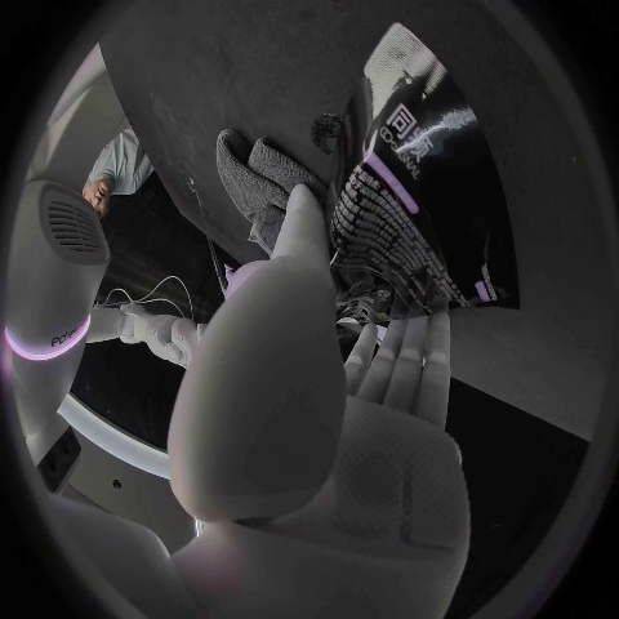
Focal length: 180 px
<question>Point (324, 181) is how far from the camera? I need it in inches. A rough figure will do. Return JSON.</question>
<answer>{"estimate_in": 5}</answer>
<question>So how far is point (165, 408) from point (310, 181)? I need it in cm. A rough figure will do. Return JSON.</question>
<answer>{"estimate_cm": 157}</answer>
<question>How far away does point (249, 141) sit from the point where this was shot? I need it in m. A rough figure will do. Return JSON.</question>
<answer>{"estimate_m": 0.11}</answer>
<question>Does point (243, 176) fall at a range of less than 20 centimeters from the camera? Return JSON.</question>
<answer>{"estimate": true}</answer>
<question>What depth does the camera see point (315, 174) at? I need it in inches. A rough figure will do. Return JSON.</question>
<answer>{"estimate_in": 5}</answer>
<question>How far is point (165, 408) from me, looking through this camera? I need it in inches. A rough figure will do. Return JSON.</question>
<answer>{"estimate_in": 39}</answer>
